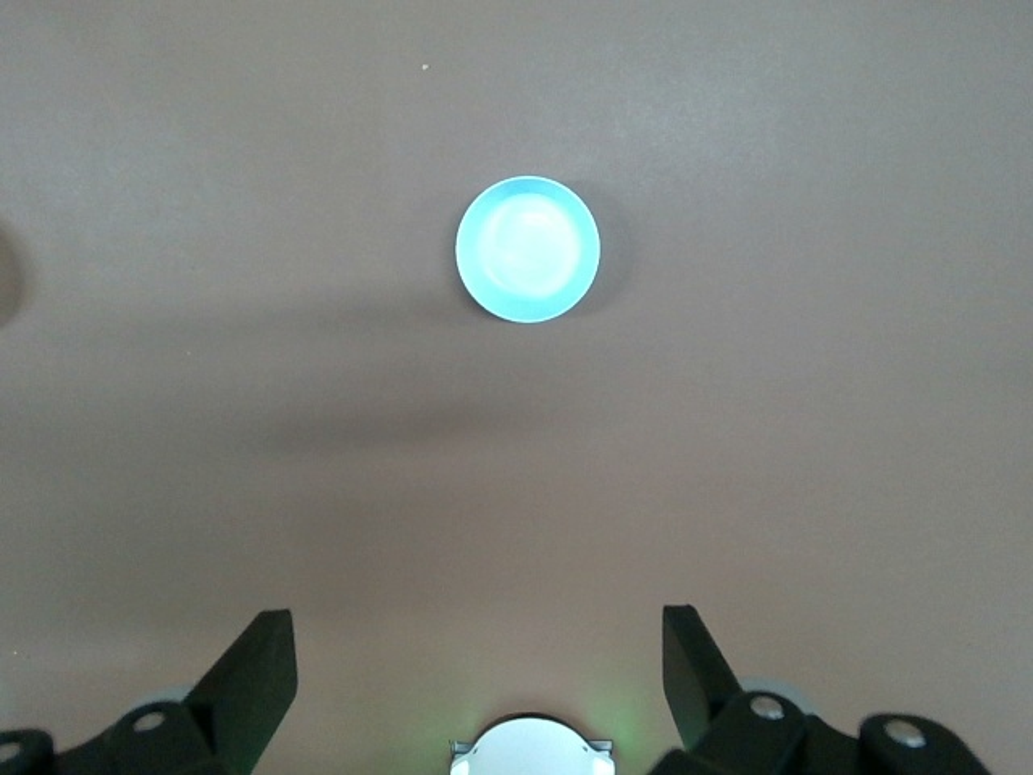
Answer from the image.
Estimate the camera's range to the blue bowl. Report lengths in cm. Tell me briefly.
Maybe 55.3 cm.
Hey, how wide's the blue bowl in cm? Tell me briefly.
Something like 12.4 cm.
